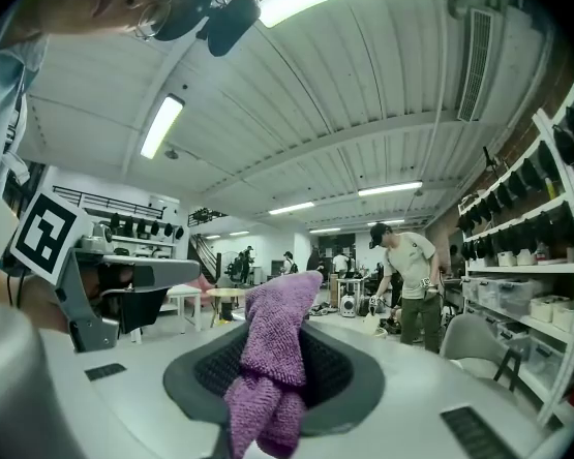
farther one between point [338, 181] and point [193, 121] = point [338, 181]
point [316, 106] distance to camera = 6 feet
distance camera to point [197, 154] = 8 feet
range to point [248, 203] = 15 feet
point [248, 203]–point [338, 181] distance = 9 feet
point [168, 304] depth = 8 feet
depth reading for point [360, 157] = 8 feet
